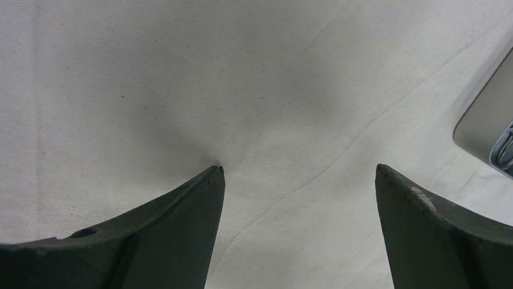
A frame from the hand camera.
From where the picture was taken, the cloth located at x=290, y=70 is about 143 mm away.
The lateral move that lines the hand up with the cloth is 4 mm to the left.
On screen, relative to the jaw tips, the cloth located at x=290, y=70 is higher.
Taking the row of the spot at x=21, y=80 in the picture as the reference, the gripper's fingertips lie below it.
